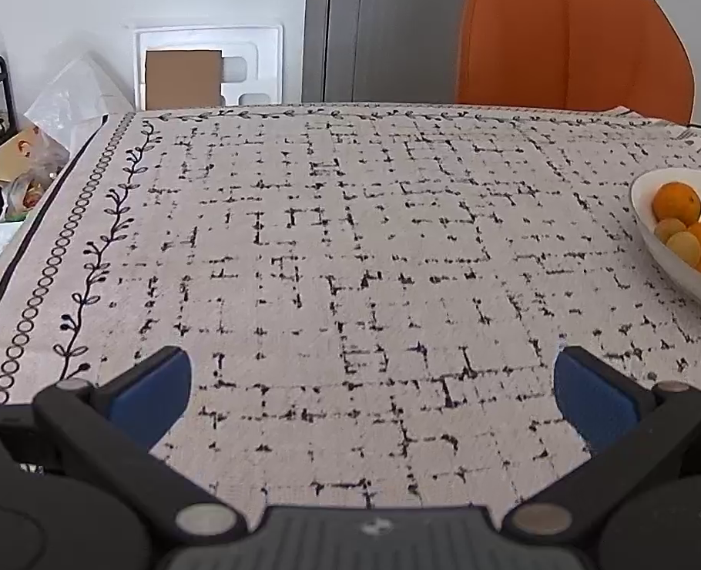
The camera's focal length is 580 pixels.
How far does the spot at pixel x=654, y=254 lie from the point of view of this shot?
It's about 0.362 meters away.

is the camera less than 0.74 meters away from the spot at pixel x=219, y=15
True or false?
false

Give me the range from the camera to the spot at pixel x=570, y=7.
0.842 meters, roughly.

